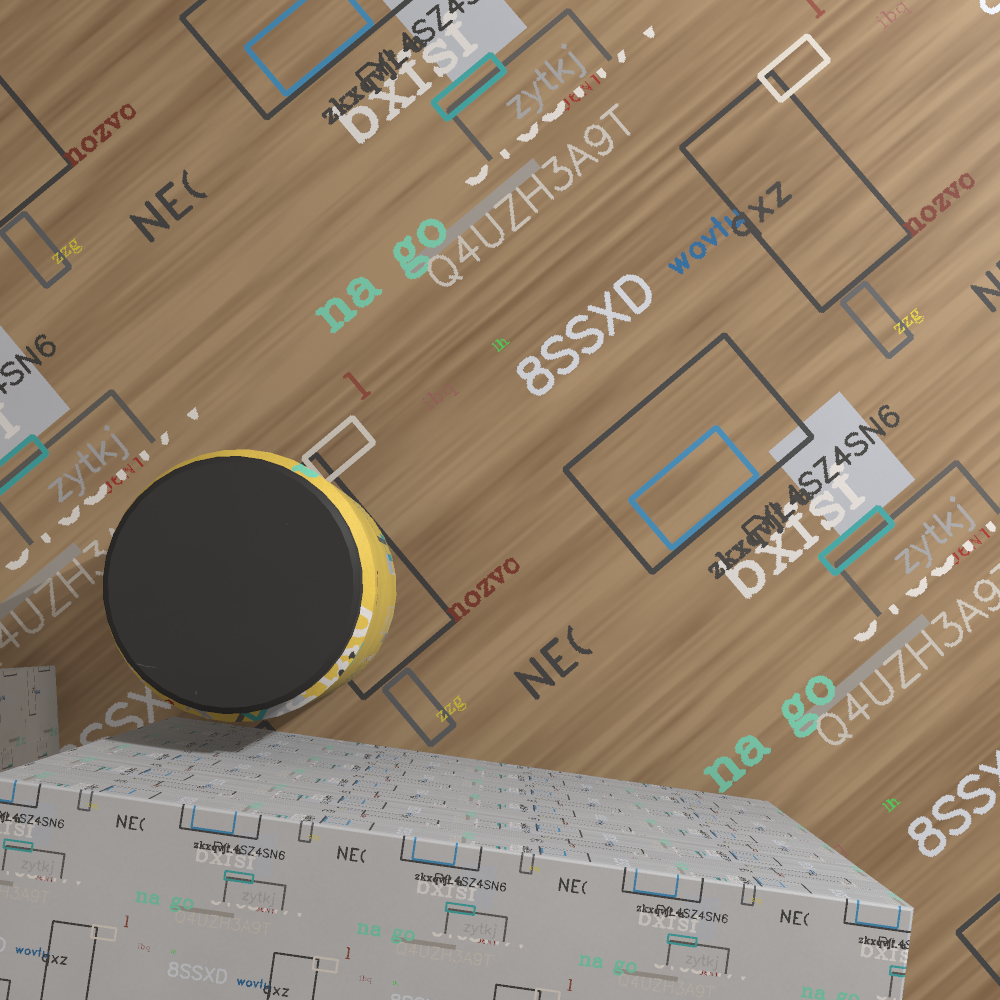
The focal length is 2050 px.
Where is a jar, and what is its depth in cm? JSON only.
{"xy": [246, 586], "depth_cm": 62.3}
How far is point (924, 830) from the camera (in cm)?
76.7
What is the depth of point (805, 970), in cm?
49.1
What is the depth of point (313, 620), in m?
0.622
